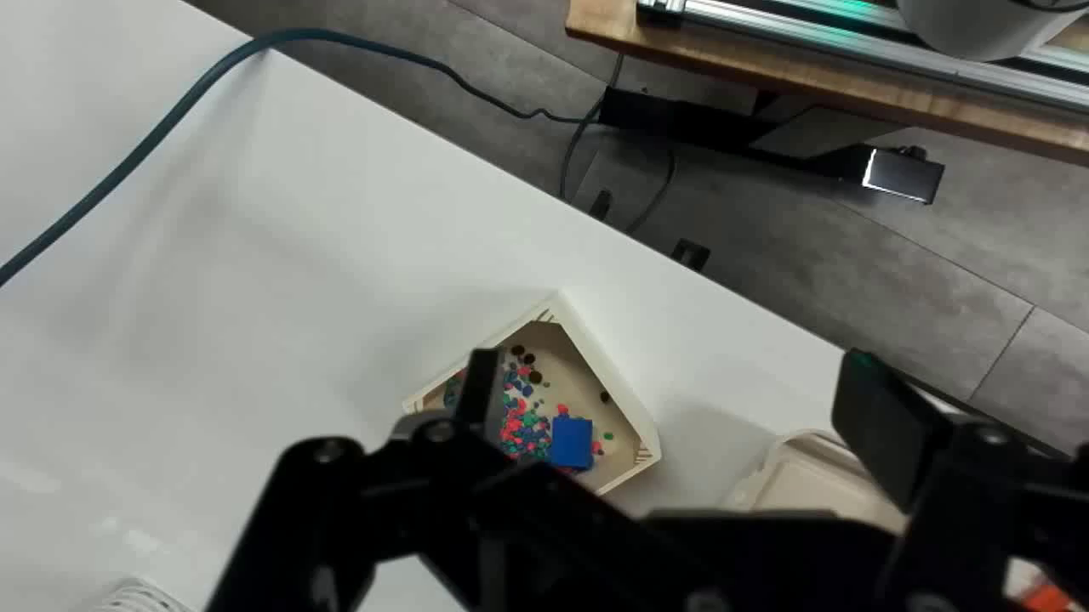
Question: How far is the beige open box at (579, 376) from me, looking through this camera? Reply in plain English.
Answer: Relative to the camera, the beige open box at (579, 376) sits at a depth of 48.9 cm.

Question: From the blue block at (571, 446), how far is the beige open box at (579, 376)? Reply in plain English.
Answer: The real-world distance between the blue block at (571, 446) and the beige open box at (579, 376) is approximately 5.4 cm.

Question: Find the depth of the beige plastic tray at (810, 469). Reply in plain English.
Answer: The image puts the beige plastic tray at (810, 469) at a depth of 47.0 cm.

